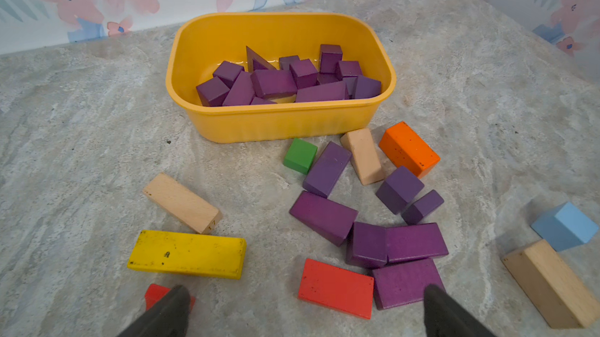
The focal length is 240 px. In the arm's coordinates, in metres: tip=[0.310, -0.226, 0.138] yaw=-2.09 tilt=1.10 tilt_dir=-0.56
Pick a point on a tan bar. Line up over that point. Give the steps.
Tan bar: pixel (363, 155)
Spot straight below the gripper: (296, 319)
Error right in the image ≈ 0.072 m
Error up in the image ≈ 0.147 m
Image right, in the arm's axes = (cos(yaw), sin(yaw)) = (cos(-2.09), sin(-2.09)) = (-0.496, -0.868)
Image up, in the arm's axes = (-sin(yaw), cos(yaw)) = (0.868, -0.496)
Move = error right × image right + error up × image up = 0.072 × (-0.496, -0.868) + 0.147 × (0.868, -0.496) = (0.092, -0.135) m
Goal = tip + move = (0.310, -0.226) + (0.092, -0.135) = (0.402, -0.361) m
Distance to move = √(0.092² + (-0.135)²) = 0.163 m
Lined up before the move (within 0.02 m)? 0.163 ≥ 0.02, so no
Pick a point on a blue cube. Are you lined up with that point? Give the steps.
Blue cube: pixel (565, 227)
Spot straight below the gripper: (296, 319)
Error right in the image ≈ 0.255 m
Error up in the image ≈ 0.068 m
Image right, in the arm's axes = (cos(yaw), sin(yaw)) = (cos(-2.09), sin(-2.09)) = (-0.496, -0.868)
Image up, in the arm's axes = (-sin(yaw), cos(yaw)) = (0.868, -0.496)
Move = error right × image right + error up × image up = 0.255 × (-0.496, -0.868) + 0.068 × (0.868, -0.496) = (-0.067, -0.255) m
Goal = tip + move = (0.310, -0.226) + (-0.067, -0.255) = (0.243, -0.481) m
Distance to move = √((-0.067)² + (-0.255)²) = 0.264 m
Lined up (within 0.02 m)? 0.264 ≥ 0.02, so no
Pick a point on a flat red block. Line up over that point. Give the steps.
Flat red block: pixel (334, 288)
Spot straight below the gripper: (296, 319)
Error right in the image ≈ 0.031 m
Error up in the image ≈ 0.020 m
Image right, in the arm's axes = (cos(yaw), sin(yaw)) = (cos(-2.09), sin(-2.09)) = (-0.496, -0.868)
Image up, in the arm's axes = (-sin(yaw), cos(yaw)) = (0.868, -0.496)
Move = error right × image right + error up × image up = 0.031 × (-0.496, -0.868) + 0.020 × (0.868, -0.496) = (0.002, -0.037) m
Goal = tip + move = (0.310, -0.226) + (0.002, -0.037) = (0.312, -0.263) m
Distance to move = √(0.002² + (-0.037)²) = 0.037 m
Lined up before the move (within 0.02 m)? 0.037 ≥ 0.02, so no
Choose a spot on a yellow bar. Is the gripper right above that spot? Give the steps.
Yellow bar: pixel (187, 254)
Spot straight below the gripper: (296, 319)
Error right in the image ≈ -0.093 m
Error up in the image ≈ 0.042 m
Image right, in the arm's axes = (cos(yaw), sin(yaw)) = (cos(-2.09), sin(-2.09)) = (-0.496, -0.868)
Image up, in the arm's axes = (-sin(yaw), cos(yaw)) = (0.868, -0.496)
Move = error right × image right + error up × image up = -0.093 × (-0.496, -0.868) + 0.042 × (0.868, -0.496) = (0.083, 0.060) m
Goal = tip + move = (0.310, -0.226) + (0.083, 0.060) = (0.393, -0.166) m
Distance to move = √(0.083² + 0.060²) = 0.102 m
Lined up (within 0.02 m)? 0.102 ≥ 0.02, so no
